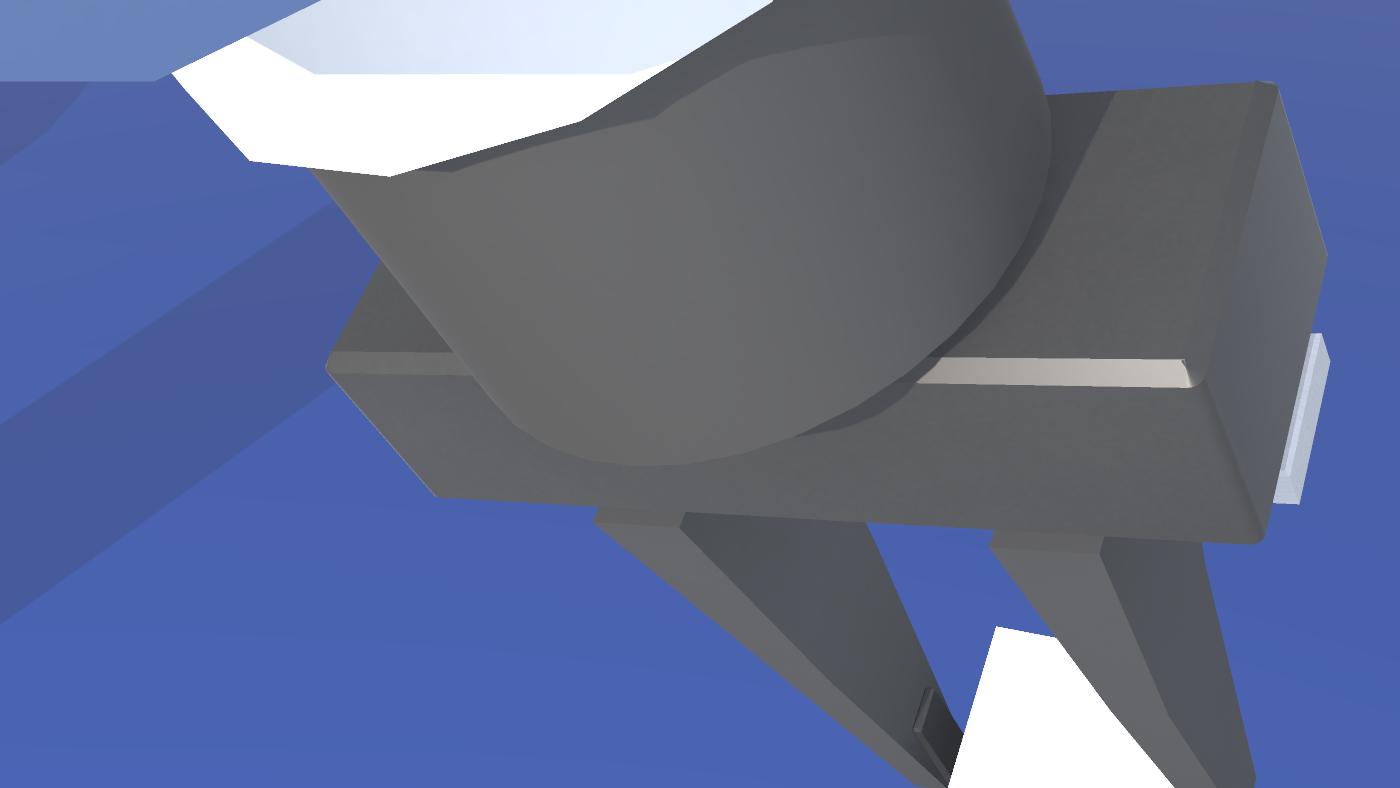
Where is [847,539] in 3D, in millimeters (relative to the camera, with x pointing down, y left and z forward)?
(21, -21, 285)

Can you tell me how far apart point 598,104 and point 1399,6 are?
1117 mm

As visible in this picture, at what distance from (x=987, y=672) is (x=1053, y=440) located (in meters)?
0.12

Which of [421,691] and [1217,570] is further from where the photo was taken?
[1217,570]

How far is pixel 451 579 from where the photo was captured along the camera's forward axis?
2.468ft

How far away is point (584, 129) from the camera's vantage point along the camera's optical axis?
0.541 ft

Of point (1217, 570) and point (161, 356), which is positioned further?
point (161, 356)

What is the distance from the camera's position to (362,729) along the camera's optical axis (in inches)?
27.05

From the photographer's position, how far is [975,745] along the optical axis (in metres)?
0.30

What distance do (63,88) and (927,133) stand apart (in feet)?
3.29

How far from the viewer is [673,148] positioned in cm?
16.8

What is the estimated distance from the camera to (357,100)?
15.8 centimetres

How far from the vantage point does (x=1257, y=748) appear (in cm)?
67.5

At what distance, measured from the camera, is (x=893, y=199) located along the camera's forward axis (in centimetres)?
18.1

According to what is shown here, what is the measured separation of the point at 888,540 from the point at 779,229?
600mm

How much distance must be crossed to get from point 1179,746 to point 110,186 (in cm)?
84.0

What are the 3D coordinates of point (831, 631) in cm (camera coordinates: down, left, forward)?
(3.4, -1.9, 28.2)

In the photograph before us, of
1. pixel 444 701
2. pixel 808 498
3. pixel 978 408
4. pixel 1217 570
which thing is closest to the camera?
pixel 978 408

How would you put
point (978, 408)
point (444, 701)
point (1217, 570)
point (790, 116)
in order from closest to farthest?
point (790, 116) → point (978, 408) → point (444, 701) → point (1217, 570)

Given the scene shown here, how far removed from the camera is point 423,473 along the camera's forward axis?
25.3cm

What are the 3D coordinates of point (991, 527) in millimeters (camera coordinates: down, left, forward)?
(14, -32, 216)

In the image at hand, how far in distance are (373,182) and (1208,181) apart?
82 mm

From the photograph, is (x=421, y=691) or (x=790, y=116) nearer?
(x=790, y=116)
